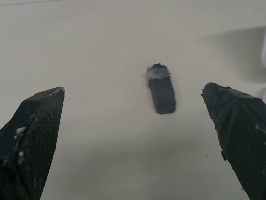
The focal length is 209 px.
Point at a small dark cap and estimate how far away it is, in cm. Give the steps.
Position in the image: (162, 88)
Opposite edges: (150, 92), (172, 86)
Span in the image = sqrt((172 - 150)^2 + (92 - 86)^2) = 23 px
True span: about 1.8 cm
Depth = focal length * true span / span in the image = 209 * 1.8 / 23 = 16.4 cm
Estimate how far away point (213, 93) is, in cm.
9.2
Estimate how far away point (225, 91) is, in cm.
8.5
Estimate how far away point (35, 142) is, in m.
0.07
